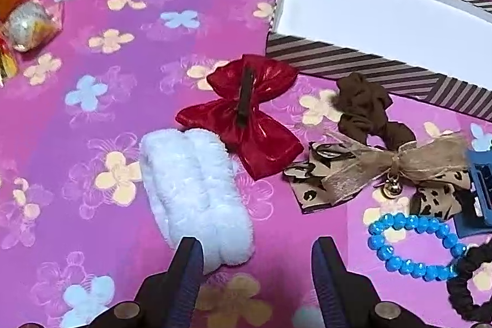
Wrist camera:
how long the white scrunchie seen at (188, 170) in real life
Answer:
The span of the white scrunchie seen at (188, 170) along its longest direction is 0.079 m.
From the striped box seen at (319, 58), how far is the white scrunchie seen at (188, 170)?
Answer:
The straight-line distance between the striped box seen at (319, 58) and the white scrunchie seen at (188, 170) is 0.150 m.
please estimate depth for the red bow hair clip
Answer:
In this image, the depth of the red bow hair clip is roughly 0.243 m.
